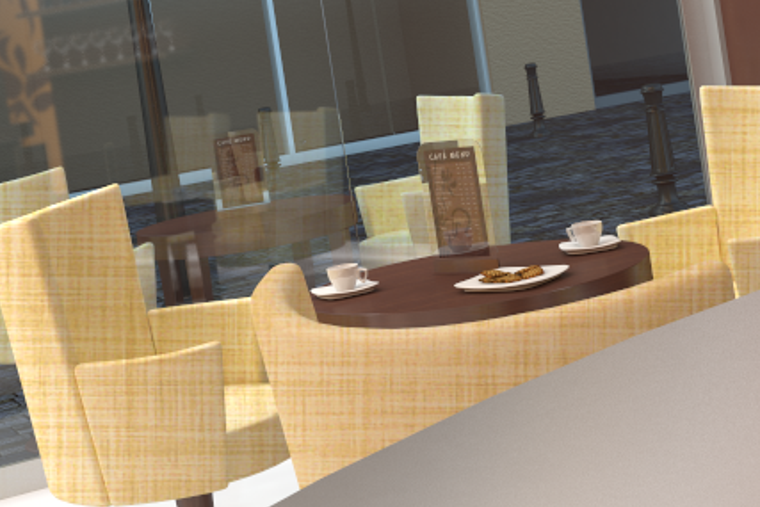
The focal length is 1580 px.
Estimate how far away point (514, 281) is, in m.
3.697
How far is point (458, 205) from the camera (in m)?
3.953
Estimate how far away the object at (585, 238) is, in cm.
403.7
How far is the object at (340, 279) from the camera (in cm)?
391.8
